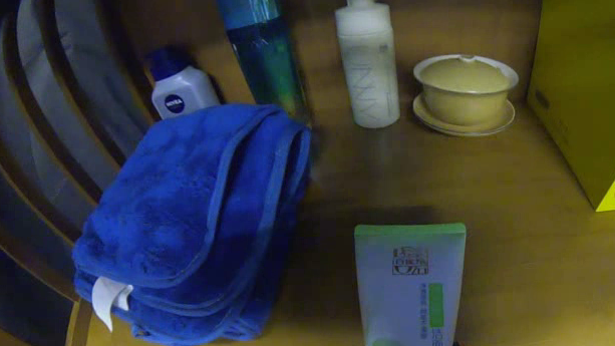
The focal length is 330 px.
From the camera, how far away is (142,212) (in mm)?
197

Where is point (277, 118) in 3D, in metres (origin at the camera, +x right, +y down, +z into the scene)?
(-0.023, -0.045, 0.236)

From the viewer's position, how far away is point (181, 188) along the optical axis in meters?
0.19

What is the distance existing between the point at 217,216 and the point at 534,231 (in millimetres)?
213

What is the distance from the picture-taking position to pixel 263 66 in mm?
300

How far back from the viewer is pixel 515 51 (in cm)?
27.8

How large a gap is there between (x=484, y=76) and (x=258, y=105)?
7.24 inches

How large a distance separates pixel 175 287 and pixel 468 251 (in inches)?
7.48

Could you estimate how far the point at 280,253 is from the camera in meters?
0.21

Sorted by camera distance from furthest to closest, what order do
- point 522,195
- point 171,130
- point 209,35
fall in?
1. point 209,35
2. point 171,130
3. point 522,195

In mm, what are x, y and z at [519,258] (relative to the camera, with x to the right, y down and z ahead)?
(139, 63, 178)

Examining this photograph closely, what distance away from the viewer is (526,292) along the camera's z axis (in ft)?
0.51

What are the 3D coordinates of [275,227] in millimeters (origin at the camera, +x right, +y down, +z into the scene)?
(-21, 38, 205)

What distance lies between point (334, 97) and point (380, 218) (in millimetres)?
190

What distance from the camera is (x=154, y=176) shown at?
21.5cm

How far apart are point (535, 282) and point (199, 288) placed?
20.7cm

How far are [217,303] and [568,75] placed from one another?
1.083ft

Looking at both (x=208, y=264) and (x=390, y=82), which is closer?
(x=208, y=264)

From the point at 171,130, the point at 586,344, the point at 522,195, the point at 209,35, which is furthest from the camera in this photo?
the point at 209,35

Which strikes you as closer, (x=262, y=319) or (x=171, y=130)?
(x=262, y=319)

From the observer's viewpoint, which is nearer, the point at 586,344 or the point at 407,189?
the point at 586,344

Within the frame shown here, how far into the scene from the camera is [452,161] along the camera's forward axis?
0.886ft

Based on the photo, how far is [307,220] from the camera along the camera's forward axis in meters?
0.26
